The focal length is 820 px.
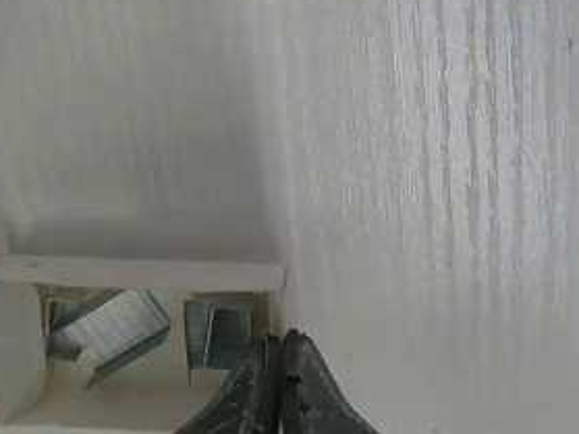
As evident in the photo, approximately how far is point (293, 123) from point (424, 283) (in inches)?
1.61

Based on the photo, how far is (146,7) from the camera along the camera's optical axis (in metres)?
0.143

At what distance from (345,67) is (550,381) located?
0.255ft

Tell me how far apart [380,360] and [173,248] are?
4.8 centimetres

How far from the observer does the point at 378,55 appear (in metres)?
0.147

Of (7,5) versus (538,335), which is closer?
(7,5)

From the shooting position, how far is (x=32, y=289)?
0.148m

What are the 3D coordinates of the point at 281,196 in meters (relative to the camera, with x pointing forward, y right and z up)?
(0.154, -0.001, 0.004)

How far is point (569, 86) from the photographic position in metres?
0.149

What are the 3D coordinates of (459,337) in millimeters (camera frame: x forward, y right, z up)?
(163, 34, -24)

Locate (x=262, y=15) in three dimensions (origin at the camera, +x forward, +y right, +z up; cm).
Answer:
(14.4, -0.5, 3.5)

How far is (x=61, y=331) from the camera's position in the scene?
0.497 feet

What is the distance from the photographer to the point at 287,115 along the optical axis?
149 millimetres

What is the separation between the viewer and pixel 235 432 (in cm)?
9.7

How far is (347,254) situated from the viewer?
15.7 centimetres

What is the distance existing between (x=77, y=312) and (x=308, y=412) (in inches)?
2.47

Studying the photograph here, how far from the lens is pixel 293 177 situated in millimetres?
153

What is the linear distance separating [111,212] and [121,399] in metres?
0.035
